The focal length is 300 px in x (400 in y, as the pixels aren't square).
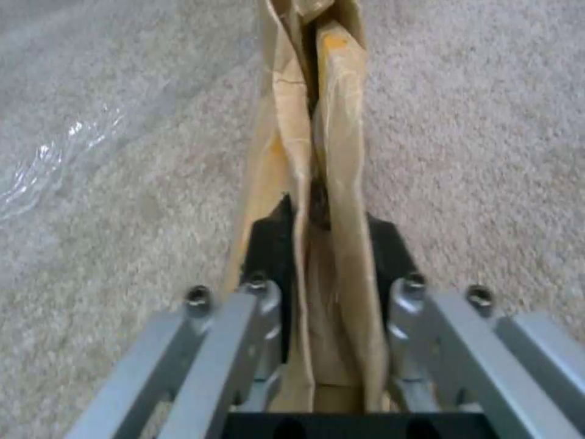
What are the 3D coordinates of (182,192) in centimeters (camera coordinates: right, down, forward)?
(-7.2, -1.4, 19.3)

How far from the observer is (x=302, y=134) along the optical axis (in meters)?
0.120

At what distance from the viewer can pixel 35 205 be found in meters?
0.195

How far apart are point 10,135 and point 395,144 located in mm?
288

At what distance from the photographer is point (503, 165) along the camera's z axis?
0.192 meters

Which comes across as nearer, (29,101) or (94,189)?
(94,189)

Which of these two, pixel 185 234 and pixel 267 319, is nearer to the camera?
pixel 267 319

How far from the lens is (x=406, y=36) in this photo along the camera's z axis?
262mm

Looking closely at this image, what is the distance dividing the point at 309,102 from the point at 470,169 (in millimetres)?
122

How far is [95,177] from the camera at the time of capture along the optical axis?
204 mm

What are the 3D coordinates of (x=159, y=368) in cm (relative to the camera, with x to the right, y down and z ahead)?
(-2.9, 2.4, 6.4)

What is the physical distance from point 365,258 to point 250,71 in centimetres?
19.3

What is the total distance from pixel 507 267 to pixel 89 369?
22.2 cm

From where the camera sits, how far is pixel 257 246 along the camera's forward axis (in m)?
0.099

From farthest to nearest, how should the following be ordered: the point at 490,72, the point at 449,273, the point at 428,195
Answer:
the point at 490,72 > the point at 428,195 > the point at 449,273

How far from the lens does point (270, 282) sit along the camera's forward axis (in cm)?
8.7

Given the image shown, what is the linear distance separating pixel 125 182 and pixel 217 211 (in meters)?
0.070

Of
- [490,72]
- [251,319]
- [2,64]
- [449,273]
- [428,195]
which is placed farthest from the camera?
[2,64]

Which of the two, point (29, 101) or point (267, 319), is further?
point (29, 101)

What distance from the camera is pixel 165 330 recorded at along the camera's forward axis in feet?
0.232

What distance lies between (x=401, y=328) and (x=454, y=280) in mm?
91

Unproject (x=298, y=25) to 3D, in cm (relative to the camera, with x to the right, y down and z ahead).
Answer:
(0.3, -6.8, 13.6)

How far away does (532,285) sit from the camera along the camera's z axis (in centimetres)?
15.5
